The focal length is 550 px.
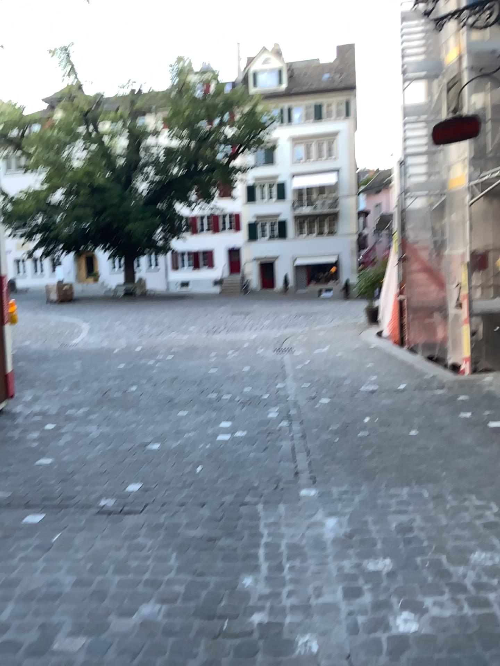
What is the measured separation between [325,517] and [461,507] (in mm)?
733

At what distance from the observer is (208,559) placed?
2.54 m

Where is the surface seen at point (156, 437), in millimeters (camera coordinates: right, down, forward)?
(-719, 865, 4293)

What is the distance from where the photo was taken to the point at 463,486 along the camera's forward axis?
10.7 ft

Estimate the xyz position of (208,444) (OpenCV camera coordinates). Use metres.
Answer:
(-0.30, 0.89, 4.12)

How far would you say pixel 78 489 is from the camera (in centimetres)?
344

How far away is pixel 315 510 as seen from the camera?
119 inches

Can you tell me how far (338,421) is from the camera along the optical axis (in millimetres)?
4734

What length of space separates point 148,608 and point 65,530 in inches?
36.1

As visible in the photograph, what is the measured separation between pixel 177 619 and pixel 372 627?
0.73 meters

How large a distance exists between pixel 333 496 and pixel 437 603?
1088 millimetres

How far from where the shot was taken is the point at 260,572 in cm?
240

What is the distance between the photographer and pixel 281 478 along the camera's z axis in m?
3.50

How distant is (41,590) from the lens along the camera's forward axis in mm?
2328

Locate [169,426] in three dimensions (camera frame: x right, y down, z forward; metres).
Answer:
(-0.65, 0.83, 4.52)

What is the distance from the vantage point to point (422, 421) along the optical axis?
185 inches
